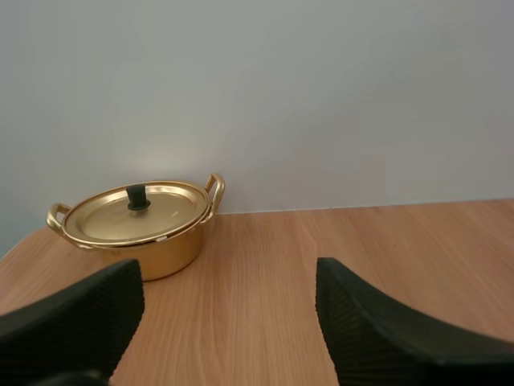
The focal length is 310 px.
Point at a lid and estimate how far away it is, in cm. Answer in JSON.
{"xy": [138, 213], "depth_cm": 37.8}
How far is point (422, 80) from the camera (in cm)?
42.1
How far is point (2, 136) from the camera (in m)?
0.44
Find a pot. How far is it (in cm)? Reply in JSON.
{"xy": [152, 221], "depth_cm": 36.1}
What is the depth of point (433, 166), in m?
0.48
